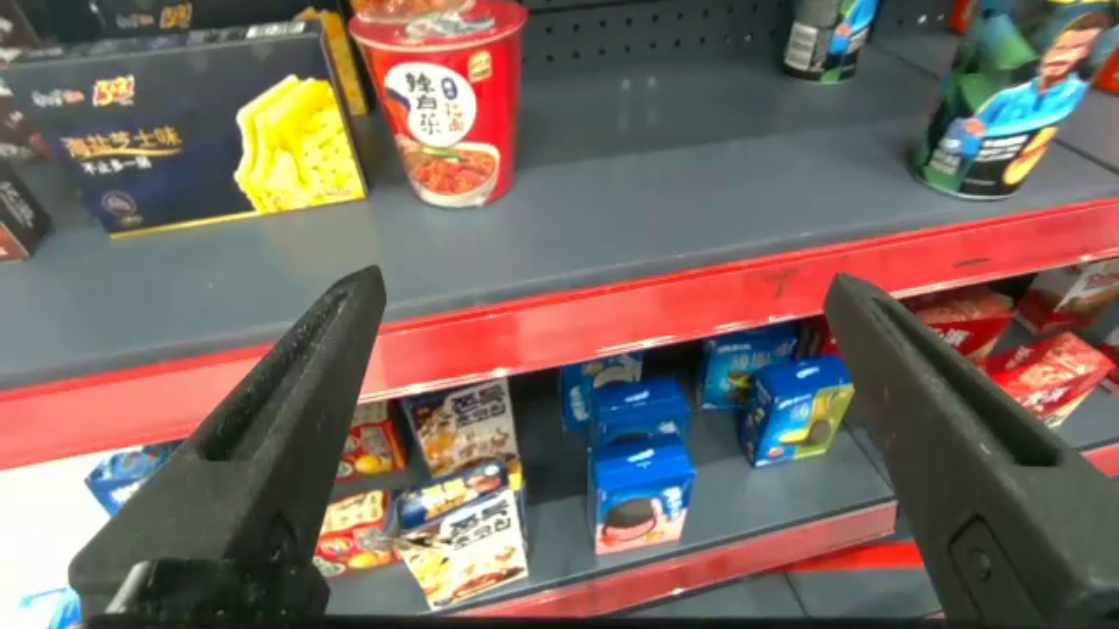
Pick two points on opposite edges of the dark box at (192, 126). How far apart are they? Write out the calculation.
Real size ≈ 15.8 cm
Opposite edges: (51, 146), (342, 105)
Apparent size = √((342 − 51)² + (146 − 105)²) = 294 px
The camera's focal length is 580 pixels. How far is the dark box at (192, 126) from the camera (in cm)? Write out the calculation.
Depth = focal length × real size ÷ apparent size = 580 × 15.8 ÷ 294 = 31.2 cm
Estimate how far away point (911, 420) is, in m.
0.095
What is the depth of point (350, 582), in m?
0.602
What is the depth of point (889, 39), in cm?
56.2
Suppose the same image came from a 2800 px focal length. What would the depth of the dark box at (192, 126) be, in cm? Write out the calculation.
Depth = focal length × real size ÷ apparent size = 2800 × 15.8 ÷ 294 = 150.5 cm
